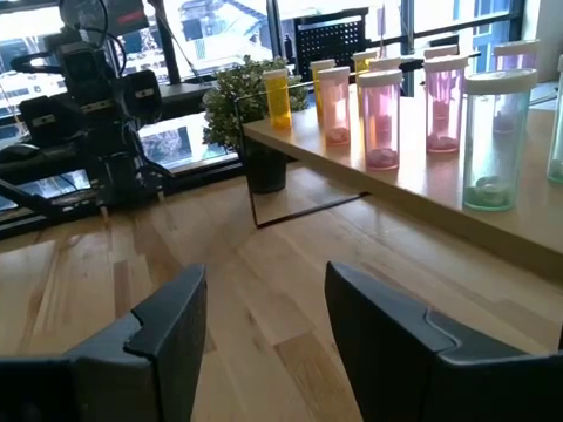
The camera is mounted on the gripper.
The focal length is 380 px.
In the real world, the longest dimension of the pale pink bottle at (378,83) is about 64 millimeters.
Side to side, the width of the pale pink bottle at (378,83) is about 22 millimeters.
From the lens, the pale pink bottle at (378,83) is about 237 millimeters away.
